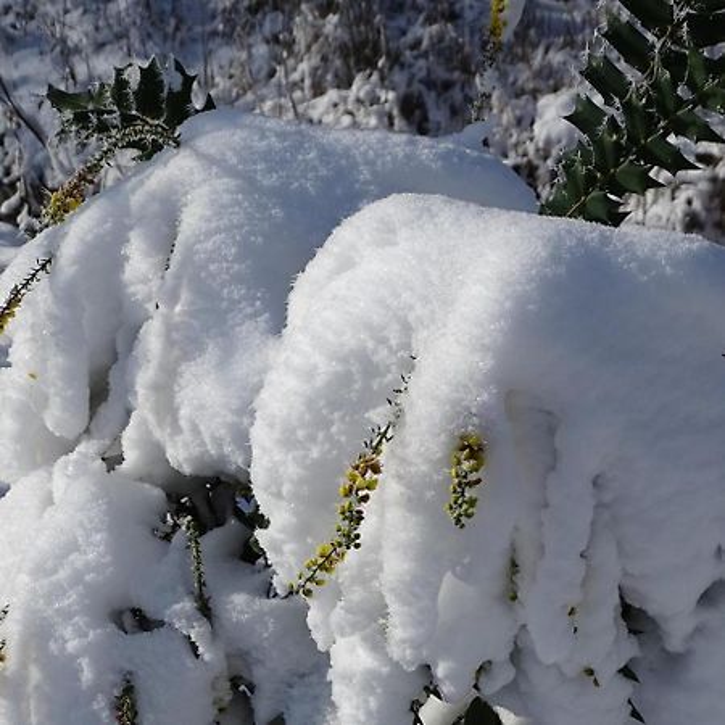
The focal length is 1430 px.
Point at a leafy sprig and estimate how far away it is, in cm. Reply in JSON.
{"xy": [352, 503], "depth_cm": 111.1}
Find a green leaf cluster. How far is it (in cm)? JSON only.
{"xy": [129, 105], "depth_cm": 163.6}
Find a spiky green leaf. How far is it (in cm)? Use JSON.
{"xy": [150, 91], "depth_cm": 164.4}
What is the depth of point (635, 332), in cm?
111.1
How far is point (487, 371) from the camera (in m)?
1.101
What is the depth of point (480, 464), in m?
1.090
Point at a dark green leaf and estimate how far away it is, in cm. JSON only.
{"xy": [179, 99], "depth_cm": 166.0}
